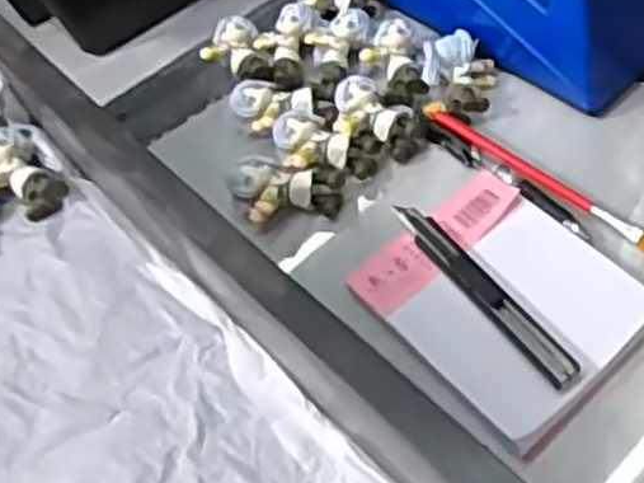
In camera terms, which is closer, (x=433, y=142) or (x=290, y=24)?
(x=433, y=142)

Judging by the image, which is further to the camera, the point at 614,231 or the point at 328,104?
the point at 328,104

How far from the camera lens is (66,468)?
0.481 m

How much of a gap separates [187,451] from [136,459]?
24 mm

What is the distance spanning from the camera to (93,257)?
56.0 cm

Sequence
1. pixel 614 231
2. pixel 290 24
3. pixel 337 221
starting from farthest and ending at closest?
pixel 290 24
pixel 337 221
pixel 614 231

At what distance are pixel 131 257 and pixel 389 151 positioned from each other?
150 mm

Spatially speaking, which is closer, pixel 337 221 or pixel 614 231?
pixel 614 231

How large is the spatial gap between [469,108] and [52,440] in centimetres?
26.2

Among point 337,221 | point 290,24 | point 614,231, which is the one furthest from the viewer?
point 290,24

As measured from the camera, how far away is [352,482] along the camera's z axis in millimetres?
414

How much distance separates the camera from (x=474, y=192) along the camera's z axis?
47.9cm

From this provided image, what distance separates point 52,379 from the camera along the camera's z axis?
51.4 cm

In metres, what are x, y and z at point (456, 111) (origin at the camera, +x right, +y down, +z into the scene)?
(0.078, -0.076, 0.519)

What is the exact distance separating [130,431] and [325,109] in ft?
0.662

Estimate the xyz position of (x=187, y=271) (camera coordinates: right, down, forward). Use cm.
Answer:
(-5.9, 1.2, 48.0)

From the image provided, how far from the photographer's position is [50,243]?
1.917 ft

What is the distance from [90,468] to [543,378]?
0.700 ft

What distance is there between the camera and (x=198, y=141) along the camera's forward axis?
60.6 centimetres

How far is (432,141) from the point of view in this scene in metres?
0.528

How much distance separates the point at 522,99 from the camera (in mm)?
525

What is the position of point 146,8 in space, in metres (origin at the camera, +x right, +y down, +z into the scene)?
(-0.136, -0.196, 0.794)

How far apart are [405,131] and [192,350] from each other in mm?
158
